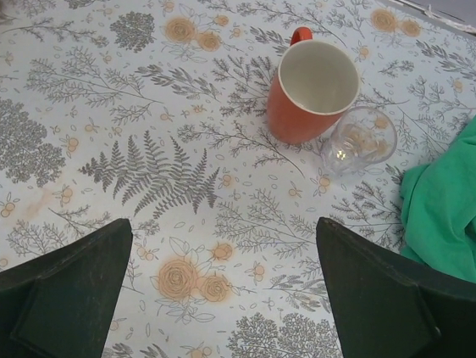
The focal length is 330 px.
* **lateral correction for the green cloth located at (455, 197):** right
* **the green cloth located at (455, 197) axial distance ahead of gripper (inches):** 5.2
